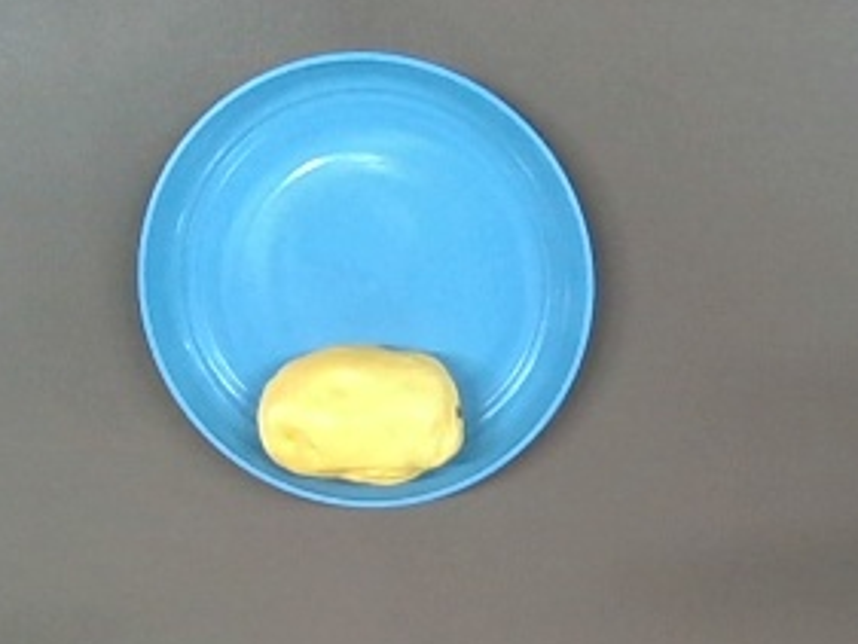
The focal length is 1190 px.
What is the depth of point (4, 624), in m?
0.578
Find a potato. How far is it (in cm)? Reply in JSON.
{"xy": [355, 413], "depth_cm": 50.3}
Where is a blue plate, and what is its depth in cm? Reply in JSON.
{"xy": [361, 199], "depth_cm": 52.5}
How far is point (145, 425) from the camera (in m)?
0.554
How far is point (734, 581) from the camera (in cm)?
57.4
